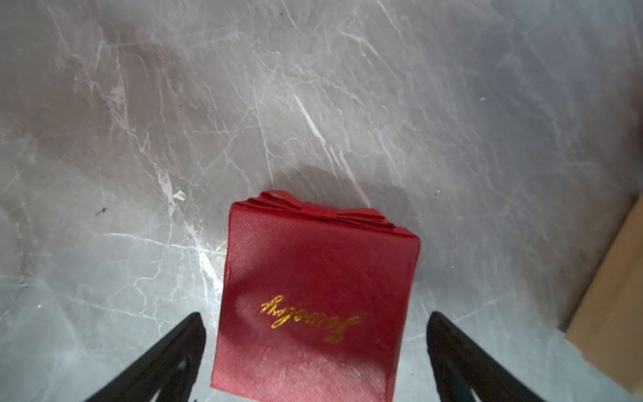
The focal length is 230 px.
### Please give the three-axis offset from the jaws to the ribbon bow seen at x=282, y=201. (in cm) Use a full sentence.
In gripper coordinates, the offset from the fingertips to the ribbon bow seen at x=282, y=201 is 1.6 cm left, 3.7 cm up and 3.3 cm forward.

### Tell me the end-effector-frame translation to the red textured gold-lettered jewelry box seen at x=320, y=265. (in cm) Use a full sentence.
In the tool frame, the red textured gold-lettered jewelry box seen at x=320, y=265 is offset from the fingertips by 0.2 cm right, 1.7 cm up and 1.4 cm forward.

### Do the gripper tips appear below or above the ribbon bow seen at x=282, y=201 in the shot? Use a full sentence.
The gripper tips appear below the ribbon bow seen at x=282, y=201 in the shot.

